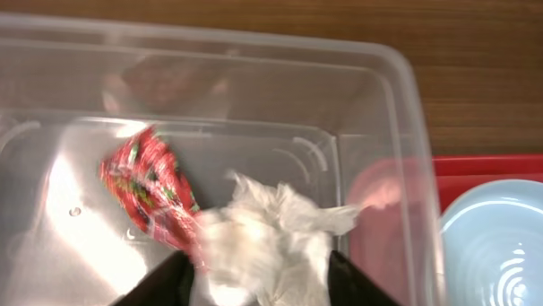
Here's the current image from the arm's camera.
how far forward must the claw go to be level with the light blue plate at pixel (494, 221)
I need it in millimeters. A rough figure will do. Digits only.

122

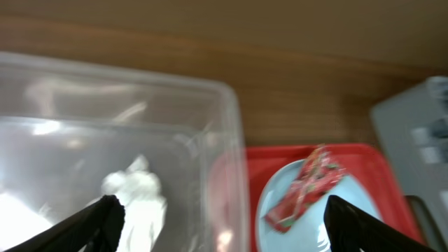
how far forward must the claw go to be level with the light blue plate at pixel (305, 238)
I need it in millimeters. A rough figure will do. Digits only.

123

